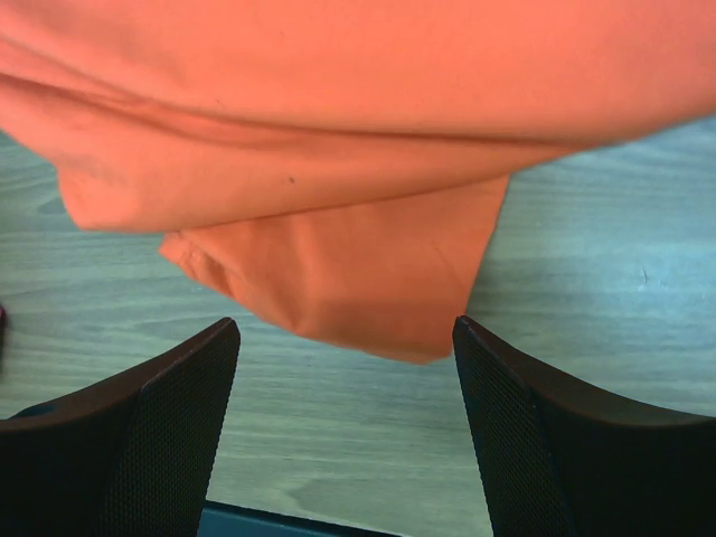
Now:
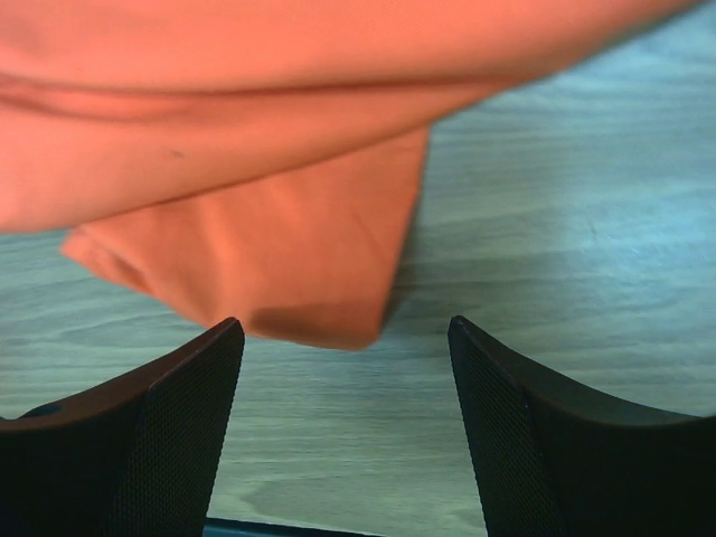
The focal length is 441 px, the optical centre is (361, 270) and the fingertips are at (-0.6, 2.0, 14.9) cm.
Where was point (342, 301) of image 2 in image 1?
[416, 318]
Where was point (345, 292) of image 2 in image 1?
[420, 310]
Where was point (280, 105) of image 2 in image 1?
[385, 146]
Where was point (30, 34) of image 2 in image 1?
[175, 65]
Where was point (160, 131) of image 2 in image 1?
[278, 159]
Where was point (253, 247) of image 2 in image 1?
[339, 264]
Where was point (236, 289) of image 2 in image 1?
[320, 299]
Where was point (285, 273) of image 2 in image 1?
[366, 289]
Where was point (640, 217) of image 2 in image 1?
[690, 269]
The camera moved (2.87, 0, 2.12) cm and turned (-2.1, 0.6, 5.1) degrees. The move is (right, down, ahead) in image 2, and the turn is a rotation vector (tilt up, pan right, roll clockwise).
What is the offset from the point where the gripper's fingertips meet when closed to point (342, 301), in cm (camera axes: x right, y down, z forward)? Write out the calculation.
Match in image 1: (416, 318)
Lens distortion: small
Without the rotation = (416, 318) rotated by (2.1, -0.6, -5.1) degrees = (414, 297)
Parallax in x = 414 - 342 = 72 px
Pixels from centre = 414 - 361 = 53 px
Depth = (focal length · move right - pixels from centre · move ahead) / parallax = (441 · 2.87 - 53 · 2.12) / 72 = (1265.67 - 112.36) / 72 = 1153.31 / 72 = 16.0 cm
Right of the camera = (x - centre x) · depth / focal length = (342 - 361) · 16.0 / 441 = -0.7 cm
Down from the camera = (y - centre y) · depth / focal length = (301 - 270) · 16.0 / 441 = 1.1 cm
Offset = (right, down, depth) - fingertips = (-0.7, 1.1, 16.0) - (-0.6, 2.0, 14.9) = (-0.1, -0.9, 1.1) cm
Between the fingers? maybe
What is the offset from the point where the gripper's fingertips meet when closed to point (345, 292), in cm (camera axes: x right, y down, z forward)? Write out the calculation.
Match in image 1: (420, 310)
Lens distortion: small
Without the rotation = (420, 310) rotated by (2.1, -0.6, -5.1) degrees = (418, 289)
Parallax in x = 418 - 345 = 73 px
Pixels from centre = 418 - 361 = 57 px
Depth = (focal length · move right - pixels from centre · move ahead) / parallax = (441 · 2.87 - 57 · 2.12) / 73 = (1265.67 - 120.84) / 73 = 1144.83 / 73 = 15.7 cm
Right of the camera = (x - centre x) · depth / focal length = (345 - 361) · 15.7 / 441 = -0.6 cm
Down from the camera = (y - centre y) · depth / focal length = (292 - 270) · 15.7 / 441 = 0.8 cm
Offset = (right, down, depth) - fingertips = (-0.6, 0.8, 15.7) - (-0.6, 2.0, 14.9) = (0.0, -1.2, 0.8) cm
Between the fingers? maybe
